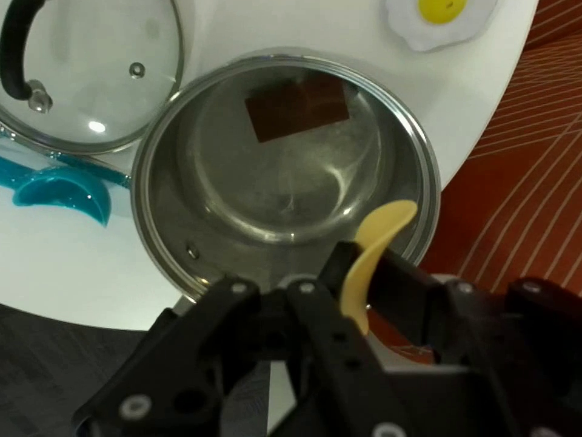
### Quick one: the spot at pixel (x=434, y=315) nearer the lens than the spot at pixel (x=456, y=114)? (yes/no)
yes

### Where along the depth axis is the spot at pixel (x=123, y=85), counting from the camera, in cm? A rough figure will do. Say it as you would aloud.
thirty-two centimetres

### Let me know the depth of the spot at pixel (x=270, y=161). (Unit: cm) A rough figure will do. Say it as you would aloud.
thirty-five centimetres

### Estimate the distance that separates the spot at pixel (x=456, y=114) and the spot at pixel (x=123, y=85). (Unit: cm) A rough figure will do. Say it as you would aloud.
twenty-five centimetres

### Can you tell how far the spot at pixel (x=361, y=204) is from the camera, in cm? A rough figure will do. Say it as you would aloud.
thirty-six centimetres

